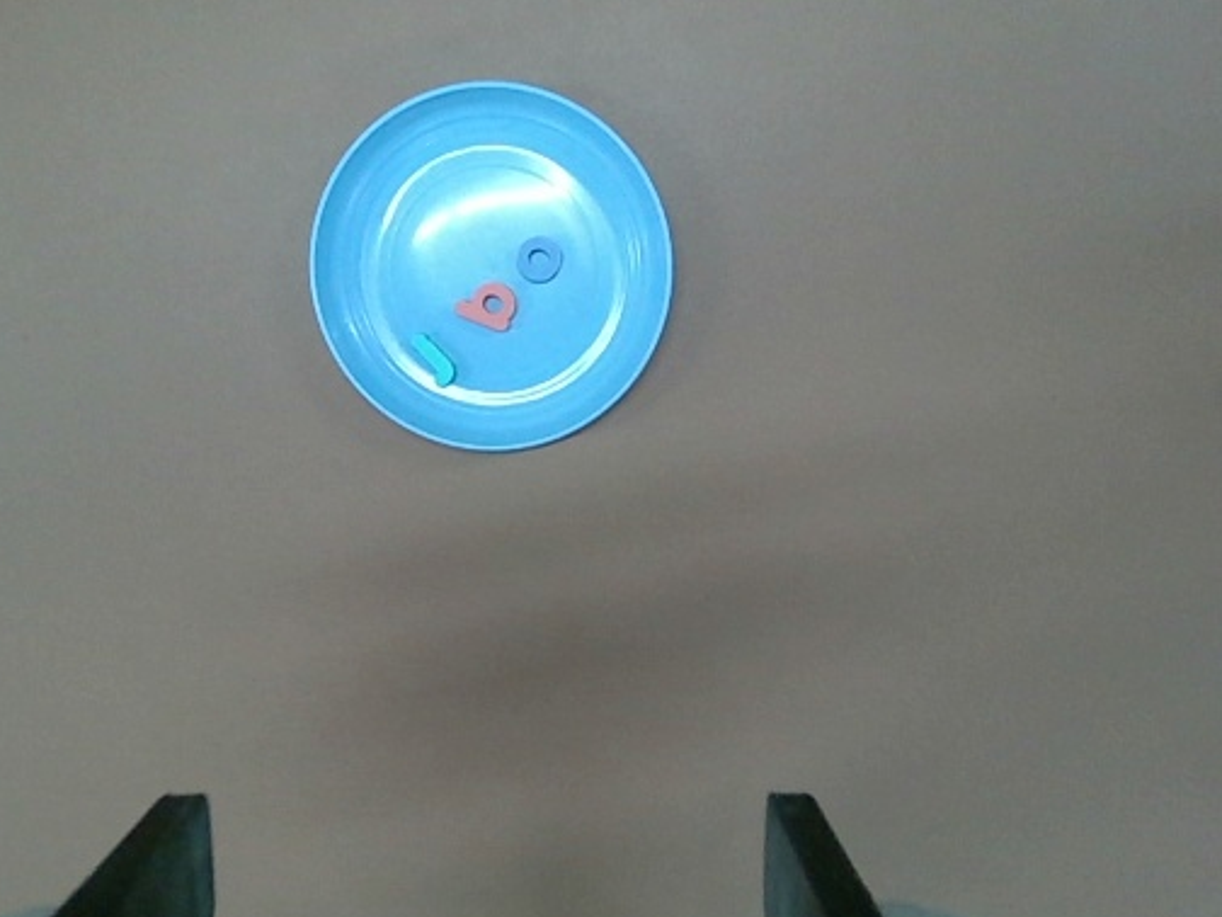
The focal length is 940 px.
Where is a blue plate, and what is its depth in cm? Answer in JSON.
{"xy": [490, 243], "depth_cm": 52.7}
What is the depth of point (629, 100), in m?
0.518
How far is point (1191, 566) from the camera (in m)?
0.561
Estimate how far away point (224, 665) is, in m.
0.573
